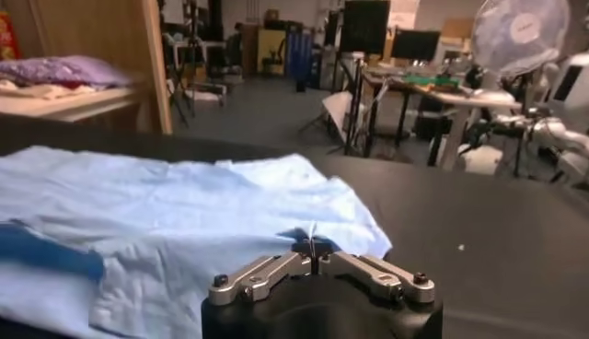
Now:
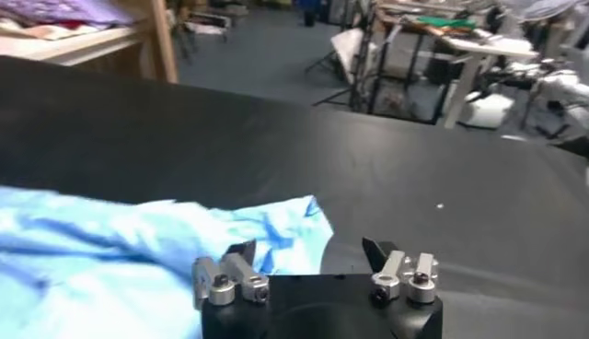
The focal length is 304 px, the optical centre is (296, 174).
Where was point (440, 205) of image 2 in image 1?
[460, 247]
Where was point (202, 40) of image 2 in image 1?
[200, 106]
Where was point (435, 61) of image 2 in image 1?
[423, 119]
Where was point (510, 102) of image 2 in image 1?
[500, 154]
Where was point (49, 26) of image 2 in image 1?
[48, 86]
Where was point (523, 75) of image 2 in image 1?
[511, 124]
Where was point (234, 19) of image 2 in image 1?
[230, 87]
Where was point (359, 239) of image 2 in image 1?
hidden
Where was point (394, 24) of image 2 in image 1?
[381, 84]
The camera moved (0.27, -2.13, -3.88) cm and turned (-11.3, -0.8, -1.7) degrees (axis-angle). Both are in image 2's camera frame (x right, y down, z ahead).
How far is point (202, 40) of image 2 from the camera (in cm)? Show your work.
In image 1: (200, 106)
Lens distortion: small
Without the rotation = (200, 106) rotated by (11.3, 0.8, 1.7) degrees = (201, 37)
Disparity in y = 37 - 40 = -3 px, too small to triangulate
Depth by eye ~ 386.3 cm
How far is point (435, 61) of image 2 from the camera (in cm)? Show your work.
In image 1: (423, 119)
Lens distortion: small
Without the rotation = (423, 119) rotated by (11.3, 0.8, 1.7) degrees = (438, 58)
Disparity in x = 438 - 435 = 3 px, too small to triangulate
Depth by eye ~ 344.2 cm
